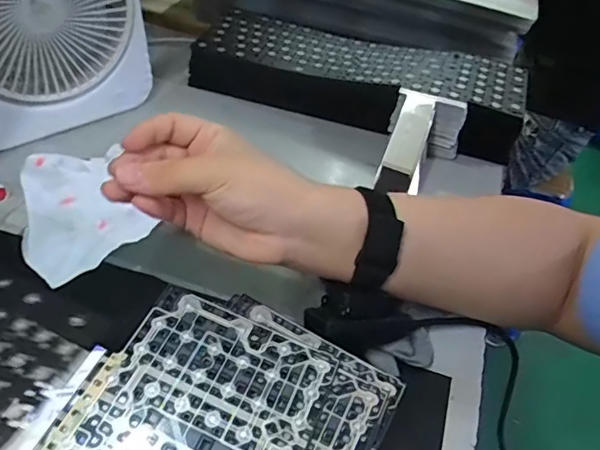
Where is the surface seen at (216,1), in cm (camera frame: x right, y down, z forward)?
(-11.1, -29.9, 69.7)

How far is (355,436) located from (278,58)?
44.1 centimetres

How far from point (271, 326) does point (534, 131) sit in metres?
1.02

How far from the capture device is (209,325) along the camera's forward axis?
0.33m

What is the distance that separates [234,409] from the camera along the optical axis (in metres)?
0.29

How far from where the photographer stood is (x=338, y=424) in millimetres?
299

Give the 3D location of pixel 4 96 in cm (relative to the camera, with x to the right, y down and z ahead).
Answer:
(-27.1, -11.8, 47.4)

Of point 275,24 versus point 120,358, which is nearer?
point 120,358

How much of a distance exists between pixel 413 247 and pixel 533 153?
944mm

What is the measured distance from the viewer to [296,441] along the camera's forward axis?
0.942 feet

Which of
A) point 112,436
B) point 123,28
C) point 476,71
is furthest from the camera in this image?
point 476,71

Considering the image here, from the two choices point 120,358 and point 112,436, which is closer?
point 112,436

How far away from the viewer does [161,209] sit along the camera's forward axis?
325 mm

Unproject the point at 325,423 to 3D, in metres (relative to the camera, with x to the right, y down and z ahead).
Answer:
(0.014, 0.113, 0.298)

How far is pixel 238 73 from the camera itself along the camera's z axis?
1.986 ft

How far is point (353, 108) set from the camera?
1.897 ft

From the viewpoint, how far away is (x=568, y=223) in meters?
0.40

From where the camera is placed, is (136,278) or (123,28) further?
(123,28)

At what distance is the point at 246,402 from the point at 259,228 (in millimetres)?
103

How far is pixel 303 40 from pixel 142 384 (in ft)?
1.57

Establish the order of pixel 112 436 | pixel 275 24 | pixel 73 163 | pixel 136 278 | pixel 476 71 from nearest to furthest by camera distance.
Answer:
pixel 112 436, pixel 136 278, pixel 73 163, pixel 476 71, pixel 275 24

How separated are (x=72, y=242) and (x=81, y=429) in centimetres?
19.5

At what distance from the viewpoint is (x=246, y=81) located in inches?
23.90
